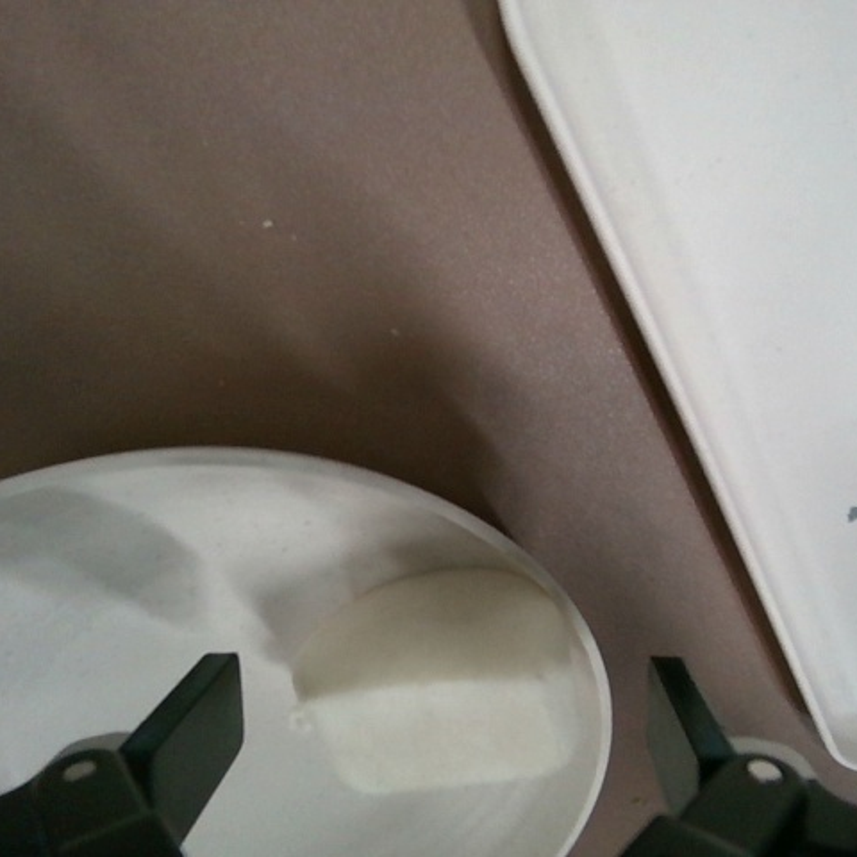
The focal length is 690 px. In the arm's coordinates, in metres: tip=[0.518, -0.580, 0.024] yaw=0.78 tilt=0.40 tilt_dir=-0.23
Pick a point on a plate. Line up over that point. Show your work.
Plate: at (75, 584)
Where the gripper would land: (444, 697)
Offset right in the image ≈ -0.079 m
Offset up in the image ≈ 0.033 m
Image right, in the arm's axes = (cos(yaw), sin(yaw)) = (cos(0.78), sin(0.78)) = (0.711, 0.703)
Image up, in the arm's axes = (-sin(yaw), cos(yaw)) = (-0.703, 0.711)
Move = offset right × image right + offset up × image up = -0.079 × (0.711, 0.703) + 0.033 × (-0.703, 0.711) = (-0.079, -0.032) m
Goal = tip + move = (0.518, -0.580) + (-0.079, -0.032) = (0.439, -0.612) m
Length of the move = √((-0.079)² + (-0.032)²) = 0.085 m
Lined up before the move (within 0.02 m)? 0.085 ≥ 0.02, so no
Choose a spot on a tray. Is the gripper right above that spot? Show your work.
Tray: at (813, 183)
Where the gripper would land: (444, 697)
Offset right in the image ≈ 0.091 m
Offset up in the image ≈ 0.111 m
Image right, in the arm's axes = (cos(yaw), sin(yaw)) = (cos(0.78), sin(0.78)) = (0.711, 0.703)
Image up, in the arm's axes = (-sin(yaw), cos(yaw)) = (-0.703, 0.711)
Move = offset right × image right + offset up × image up = 0.091 × (0.711, 0.703) + 0.111 × (-0.703, 0.711) = (-0.013, 0.143) m
Goal = tip + move = (0.518, -0.580) + (-0.013, 0.143) = (0.505, -0.437) m
Length of the move = √((-0.013)² + 0.143²) = 0.144 m
Lined up (within 0.02 m)? 0.144 ≥ 0.02, so no
